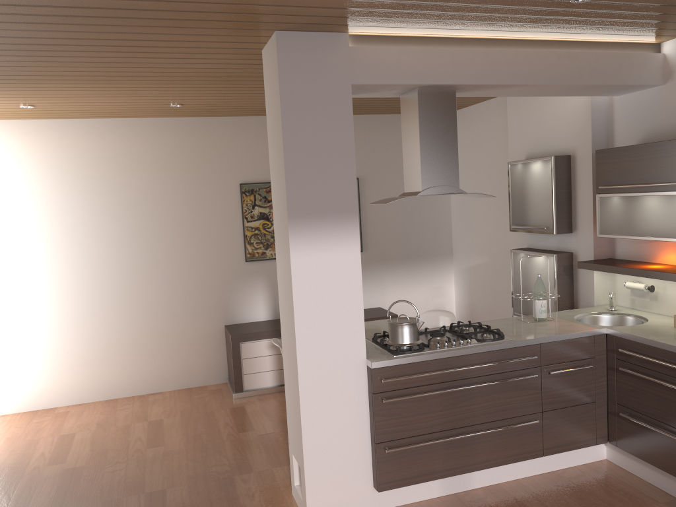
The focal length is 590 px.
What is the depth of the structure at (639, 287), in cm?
406.3
